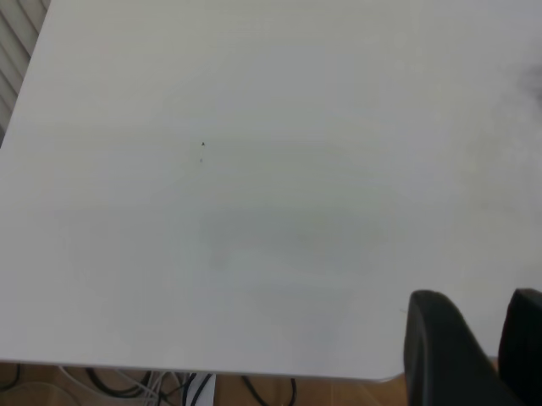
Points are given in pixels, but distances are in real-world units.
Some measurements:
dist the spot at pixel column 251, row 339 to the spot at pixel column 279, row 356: 2.9 centimetres
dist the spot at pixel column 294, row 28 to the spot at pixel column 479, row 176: 28.0 centimetres
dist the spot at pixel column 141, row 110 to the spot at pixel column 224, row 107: 9.3 centimetres
